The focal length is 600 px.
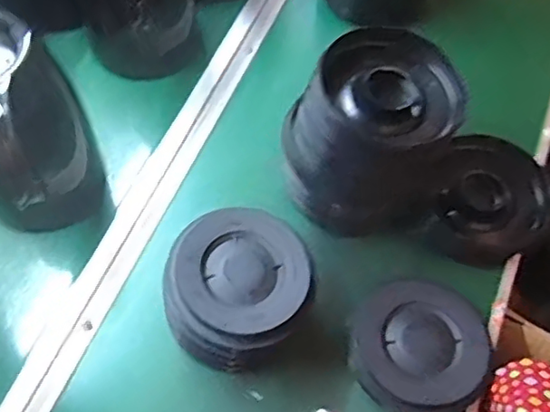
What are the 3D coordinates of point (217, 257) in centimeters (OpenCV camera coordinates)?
(-4.9, 4.3, 49.8)

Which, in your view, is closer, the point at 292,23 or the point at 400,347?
the point at 400,347

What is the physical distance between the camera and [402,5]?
0.710 m

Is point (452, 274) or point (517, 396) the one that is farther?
point (452, 274)

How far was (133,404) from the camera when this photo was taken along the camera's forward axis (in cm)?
51.9

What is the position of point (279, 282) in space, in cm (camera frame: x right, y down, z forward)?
(0.2, 6.3, 49.2)

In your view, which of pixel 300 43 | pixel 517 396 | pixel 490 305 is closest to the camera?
pixel 517 396

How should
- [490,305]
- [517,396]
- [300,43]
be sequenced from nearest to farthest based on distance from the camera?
1. [517,396]
2. [490,305]
3. [300,43]

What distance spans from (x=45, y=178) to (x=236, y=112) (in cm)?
25.5

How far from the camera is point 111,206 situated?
2.044 feet

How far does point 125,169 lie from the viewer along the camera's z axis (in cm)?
62.0

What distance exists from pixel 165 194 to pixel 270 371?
207 millimetres

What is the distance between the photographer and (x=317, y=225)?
23.96 inches

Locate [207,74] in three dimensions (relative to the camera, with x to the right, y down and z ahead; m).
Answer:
(-0.081, -0.155, 0.702)

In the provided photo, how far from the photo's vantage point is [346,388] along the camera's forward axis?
52.9 cm

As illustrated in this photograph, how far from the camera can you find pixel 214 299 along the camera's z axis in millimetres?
479

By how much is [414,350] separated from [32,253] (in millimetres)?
386

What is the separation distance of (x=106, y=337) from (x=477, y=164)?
39.6 cm

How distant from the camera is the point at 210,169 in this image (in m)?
0.653

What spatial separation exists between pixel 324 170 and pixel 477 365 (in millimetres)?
210

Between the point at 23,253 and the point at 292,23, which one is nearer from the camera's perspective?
the point at 23,253

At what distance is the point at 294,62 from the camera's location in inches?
29.24

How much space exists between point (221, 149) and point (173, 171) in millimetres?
67
